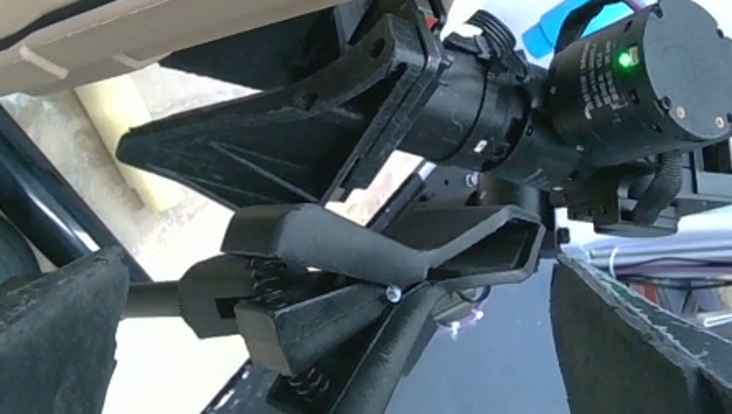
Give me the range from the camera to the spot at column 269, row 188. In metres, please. about 0.285 metres
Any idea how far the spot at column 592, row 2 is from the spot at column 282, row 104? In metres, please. about 0.146 metres
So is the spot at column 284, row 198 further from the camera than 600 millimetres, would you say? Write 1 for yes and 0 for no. 0
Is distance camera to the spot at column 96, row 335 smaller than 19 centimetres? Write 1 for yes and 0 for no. 1
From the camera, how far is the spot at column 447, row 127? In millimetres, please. about 294 millimetres
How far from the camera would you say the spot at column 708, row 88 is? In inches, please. about 10.3 inches
